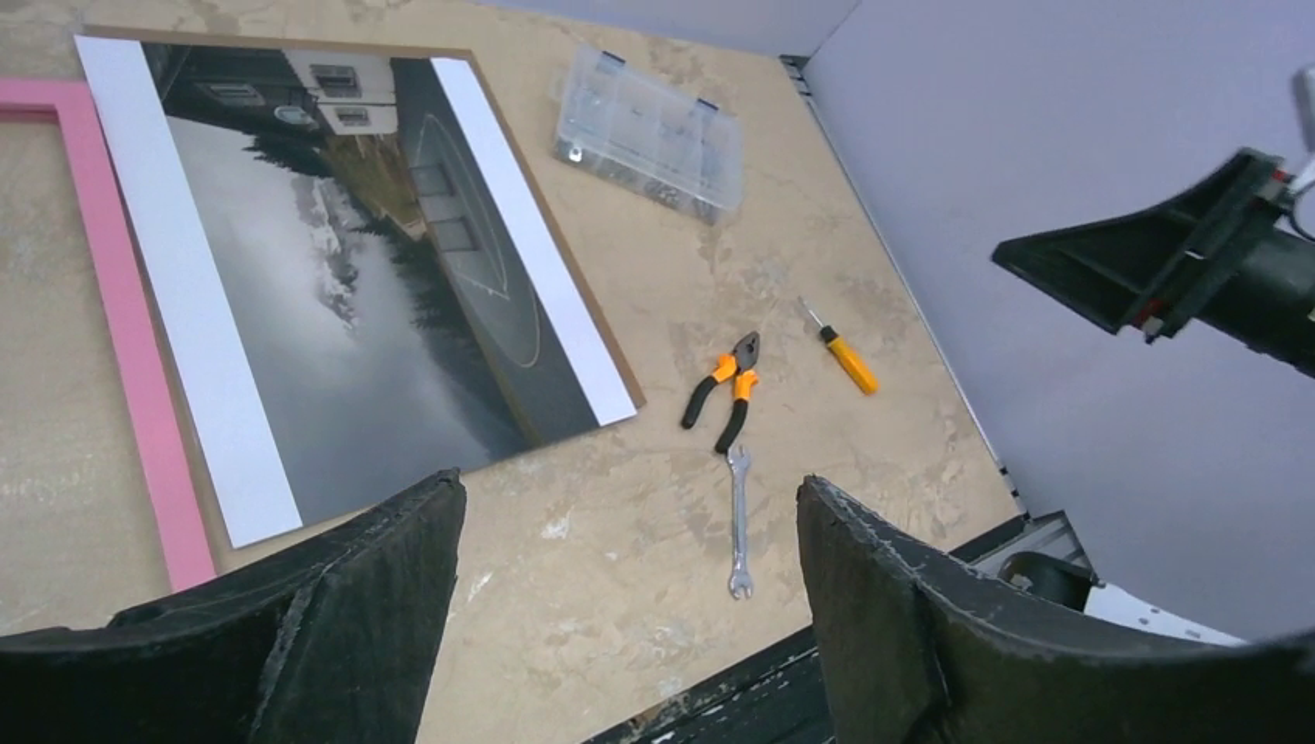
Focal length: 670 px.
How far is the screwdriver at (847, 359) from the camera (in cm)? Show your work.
True size ~ 12.7 cm
Opposite edges: (800, 303), (875, 391)
Size in pixels = sqrt((875 - 800)**2 + (391 - 303)**2) = 116 px
Depth = focal length * true size / size in pixels = 670 * 12.7 / 116 = 73.4 cm
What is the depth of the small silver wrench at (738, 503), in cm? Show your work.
True size ~ 13.4 cm
Opposite edges: (738, 445), (740, 599)
Size in pixels = sqrt((740 - 738)**2 + (599 - 445)**2) = 154 px
Depth = focal length * true size / size in pixels = 670 * 13.4 / 154 = 58.3 cm
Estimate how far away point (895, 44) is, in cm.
90.1
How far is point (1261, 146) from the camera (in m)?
0.612
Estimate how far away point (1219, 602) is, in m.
0.686
